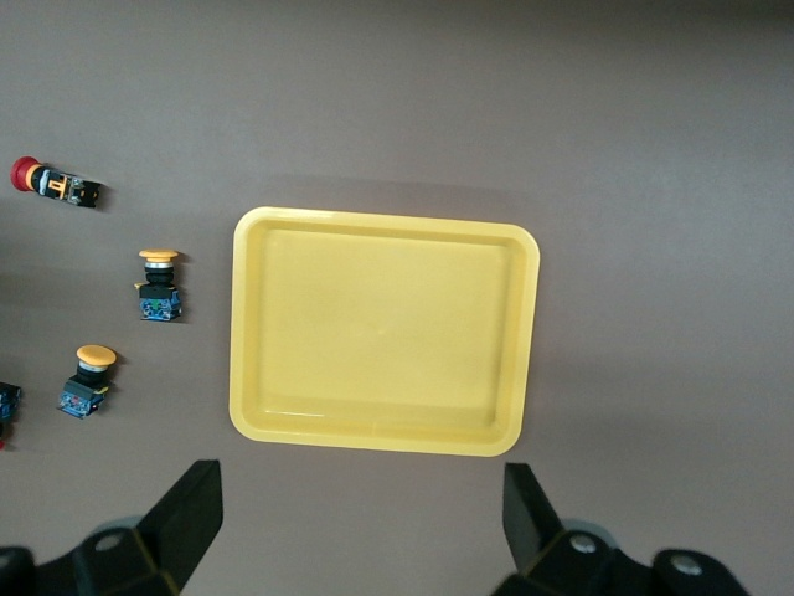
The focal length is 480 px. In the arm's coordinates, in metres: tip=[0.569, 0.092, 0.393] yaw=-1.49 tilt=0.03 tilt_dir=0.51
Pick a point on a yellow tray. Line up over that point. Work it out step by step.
Yellow tray: at (386, 330)
Spot straight below the gripper: (391, 320)
Offset right in the image: about -0.007 m
Offset up in the image: about -0.011 m
Image right, in the arm's axes = (cos(yaw), sin(yaw)) = (cos(-1.49), sin(-1.49)) = (0.081, -0.997)
Image up, in the arm's axes = (-sin(yaw), cos(yaw)) = (0.997, 0.081)
Move = offset right * image right + offset up * image up = -0.007 * (0.081, -0.997) + (-0.011) * (0.997, 0.081) = (-0.012, 0.006) m
Goal = tip + move = (0.569, 0.092) + (-0.012, 0.006) = (0.557, 0.098) m
Length of the move = sqrt((-0.012)^2 + 0.006^2) = 0.013 m
Already lined up (within 0.02 m)? 0.013 < 0.02, so yes
